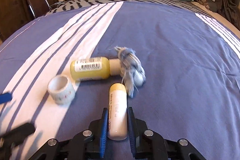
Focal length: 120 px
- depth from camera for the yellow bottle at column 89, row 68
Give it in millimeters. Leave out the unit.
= 150
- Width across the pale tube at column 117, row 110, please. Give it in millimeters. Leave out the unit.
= 19
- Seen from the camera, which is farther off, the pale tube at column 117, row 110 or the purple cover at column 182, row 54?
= purple cover
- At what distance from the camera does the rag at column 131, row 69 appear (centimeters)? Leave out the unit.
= 13.4
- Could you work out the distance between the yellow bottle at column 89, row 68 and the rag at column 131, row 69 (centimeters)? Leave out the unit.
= 5.6
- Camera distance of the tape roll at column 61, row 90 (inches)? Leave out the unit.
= 4.8
